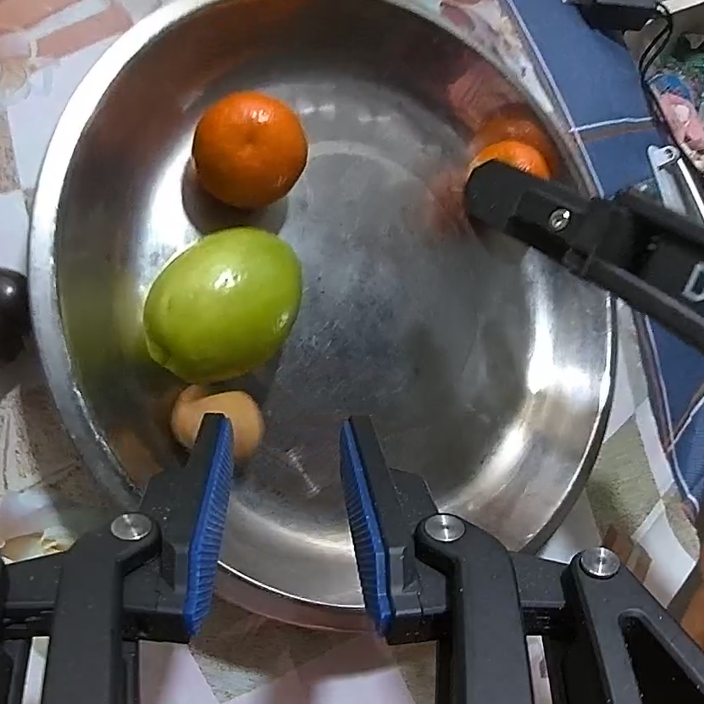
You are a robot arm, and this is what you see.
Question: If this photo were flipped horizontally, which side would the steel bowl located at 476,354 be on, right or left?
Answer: left

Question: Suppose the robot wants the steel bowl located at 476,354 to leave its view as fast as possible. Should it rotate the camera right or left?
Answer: left

